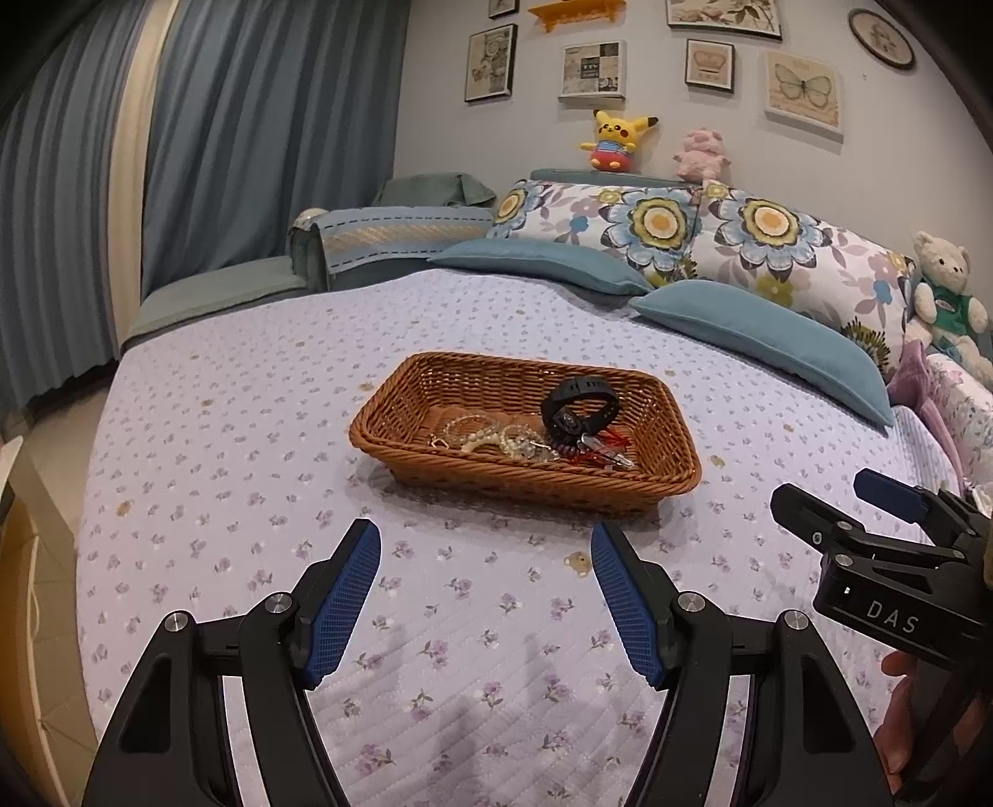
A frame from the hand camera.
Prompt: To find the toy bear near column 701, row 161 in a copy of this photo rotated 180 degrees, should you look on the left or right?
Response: left

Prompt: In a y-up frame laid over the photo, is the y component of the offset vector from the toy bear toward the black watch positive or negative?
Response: negative

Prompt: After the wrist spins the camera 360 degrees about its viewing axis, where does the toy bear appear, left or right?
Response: right

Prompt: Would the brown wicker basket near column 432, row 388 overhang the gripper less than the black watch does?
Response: no

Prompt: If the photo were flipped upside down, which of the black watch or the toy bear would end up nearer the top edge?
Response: the black watch

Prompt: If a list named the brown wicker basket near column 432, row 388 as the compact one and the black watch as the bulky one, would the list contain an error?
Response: yes

